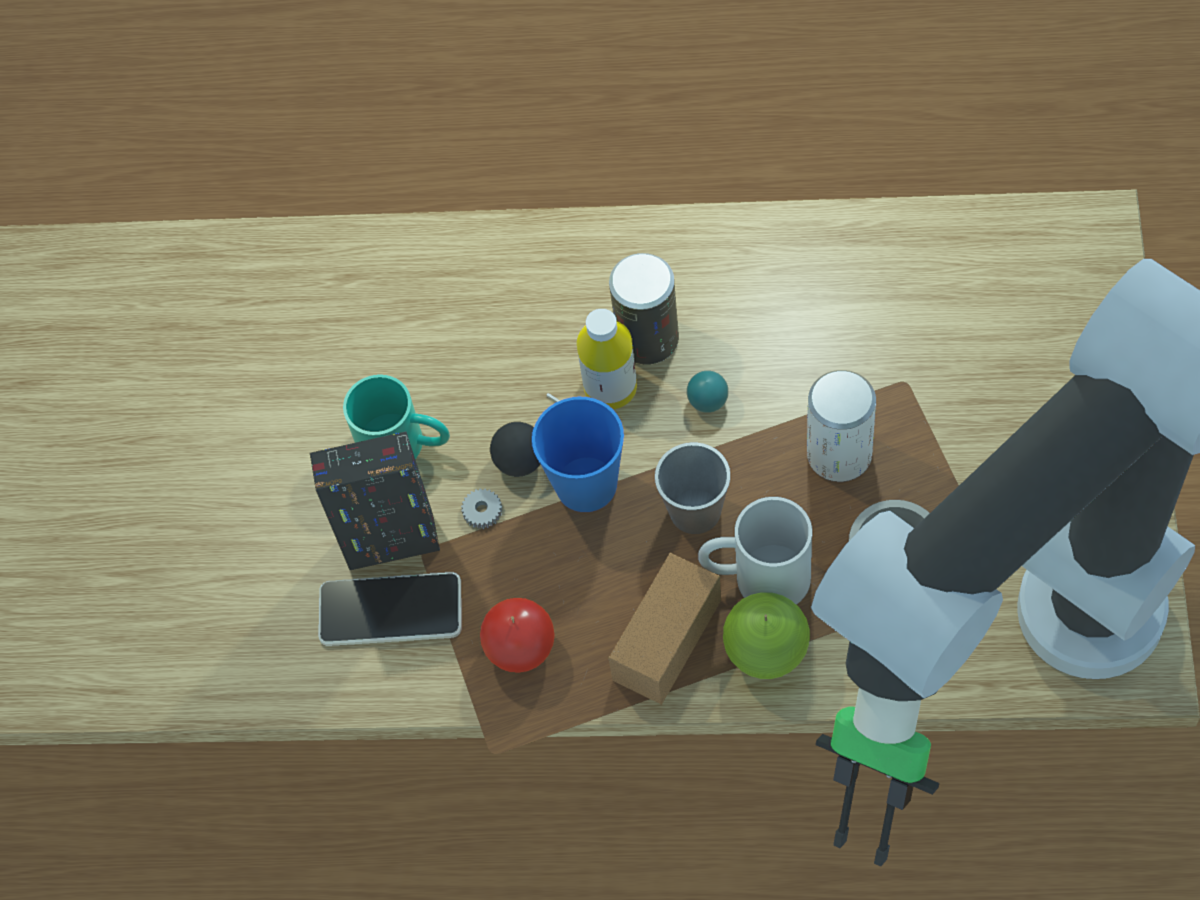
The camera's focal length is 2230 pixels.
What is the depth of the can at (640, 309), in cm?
223.0
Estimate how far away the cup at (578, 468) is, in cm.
228.9
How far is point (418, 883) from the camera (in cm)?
282.3
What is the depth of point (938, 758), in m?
2.85
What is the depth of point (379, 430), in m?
2.32
